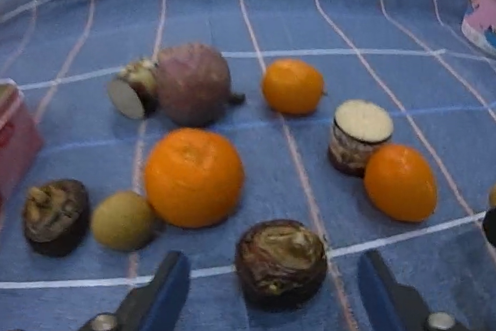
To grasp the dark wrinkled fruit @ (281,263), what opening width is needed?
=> 3.5 cm
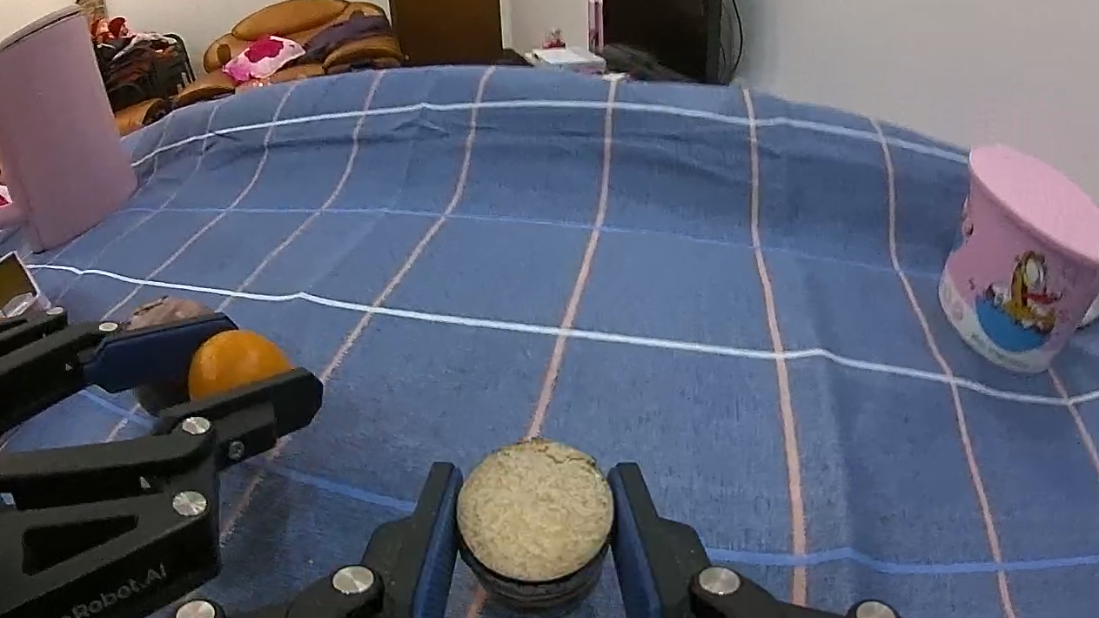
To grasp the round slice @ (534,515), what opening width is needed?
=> 3.2 cm
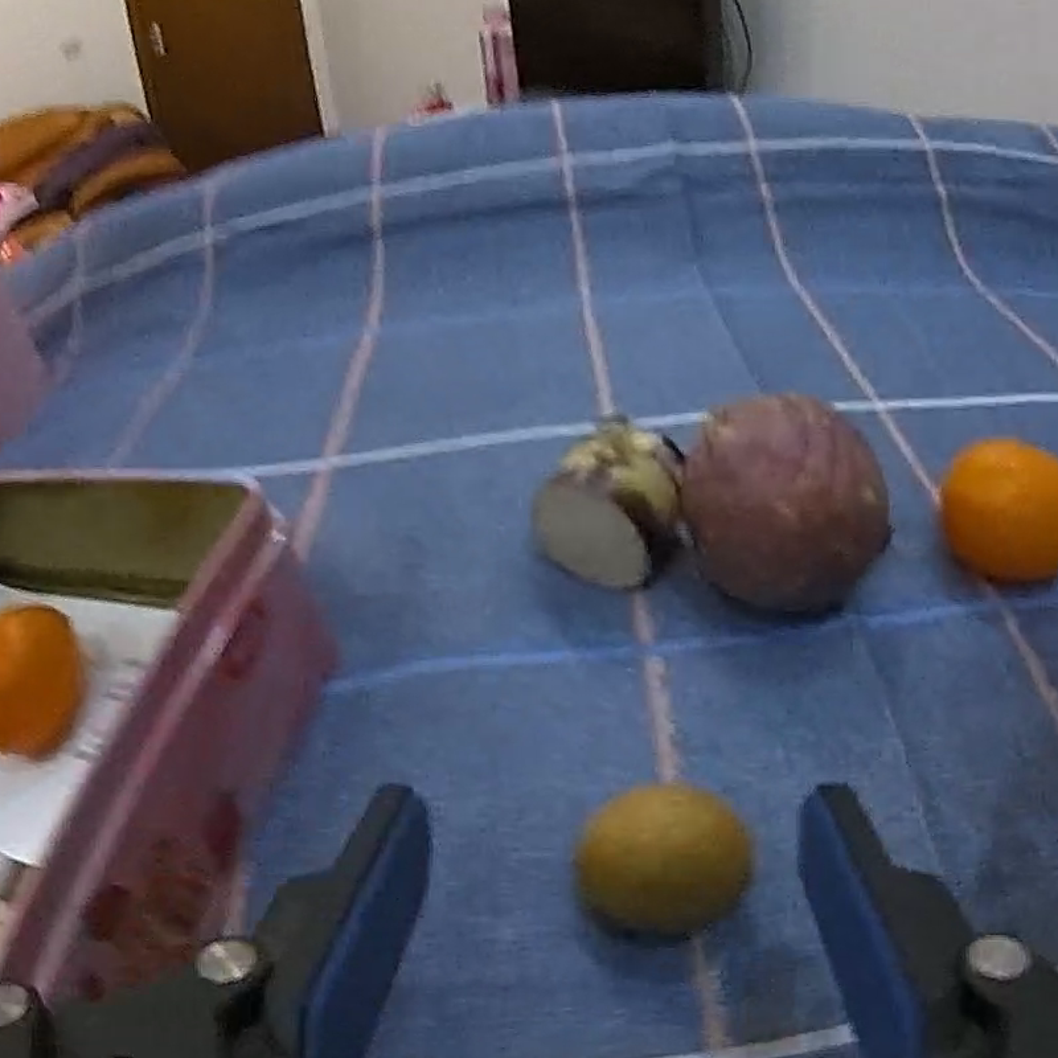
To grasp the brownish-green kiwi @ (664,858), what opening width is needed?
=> 3.0 cm
